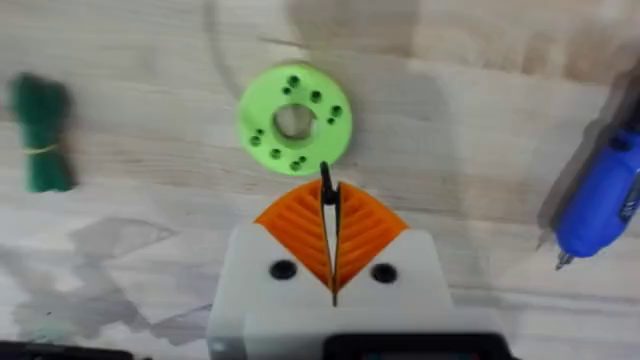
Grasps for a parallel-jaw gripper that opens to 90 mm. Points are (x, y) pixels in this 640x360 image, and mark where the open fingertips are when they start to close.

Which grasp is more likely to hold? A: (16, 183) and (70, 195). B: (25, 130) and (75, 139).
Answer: B

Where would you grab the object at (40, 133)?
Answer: [[13, 121], [86, 133]]

